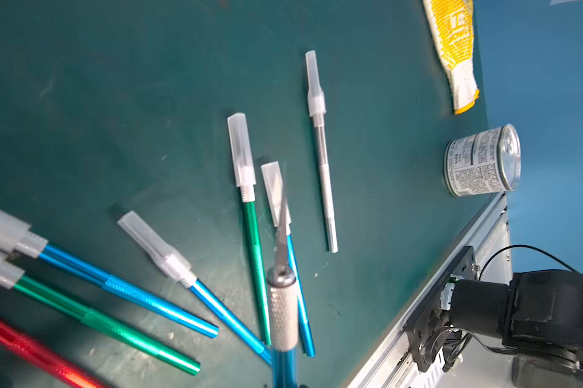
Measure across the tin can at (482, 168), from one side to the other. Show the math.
Real size ≈ 7.1 cm
Edge pixels: (479, 133), (485, 193)
Size in the image = √((485 − 479)² + (193 − 133)²) = 60 px
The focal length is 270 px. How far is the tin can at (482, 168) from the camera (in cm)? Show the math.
Distance = focal length × real size / size in the image = 270 × 7.1 / 60 = 31.9 cm
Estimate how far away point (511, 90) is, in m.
0.434
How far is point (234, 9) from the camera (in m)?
0.168
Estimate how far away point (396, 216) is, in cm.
29.0
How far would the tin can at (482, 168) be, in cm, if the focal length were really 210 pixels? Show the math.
Distance = focal length × real size / size in the image = 210 × 7.1 / 60 = 24.9 cm
